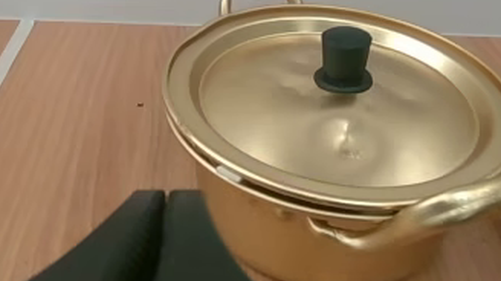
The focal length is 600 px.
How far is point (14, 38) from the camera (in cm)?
46.7
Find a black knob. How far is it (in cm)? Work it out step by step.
Pixel: (347, 45)
Edges: (343, 26), (343, 92)
Apparent span = 92 - 26 = 66 px
Real span ~ 3.1 cm
Depth = focal length * real span / apparent span = 600 * 3.1 / 66 = 28.2 cm
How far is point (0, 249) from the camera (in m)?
0.29
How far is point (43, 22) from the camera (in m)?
0.49
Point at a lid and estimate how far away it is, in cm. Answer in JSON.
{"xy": [342, 109], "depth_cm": 27.1}
